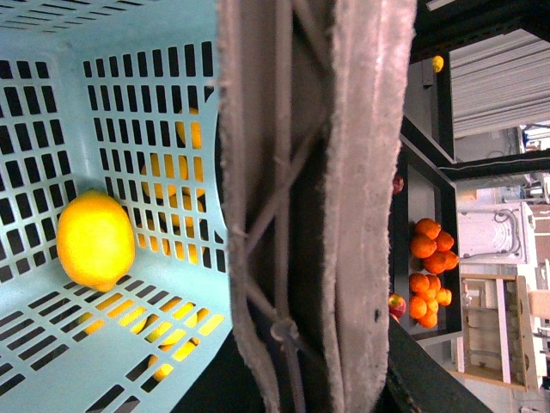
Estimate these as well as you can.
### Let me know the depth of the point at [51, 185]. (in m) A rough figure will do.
0.31

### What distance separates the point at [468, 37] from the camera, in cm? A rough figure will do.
77

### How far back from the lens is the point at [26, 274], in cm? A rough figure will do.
30

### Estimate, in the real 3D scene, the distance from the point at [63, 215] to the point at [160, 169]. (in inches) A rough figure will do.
4

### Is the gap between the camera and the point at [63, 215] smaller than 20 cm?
no

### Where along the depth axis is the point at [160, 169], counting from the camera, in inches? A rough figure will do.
12

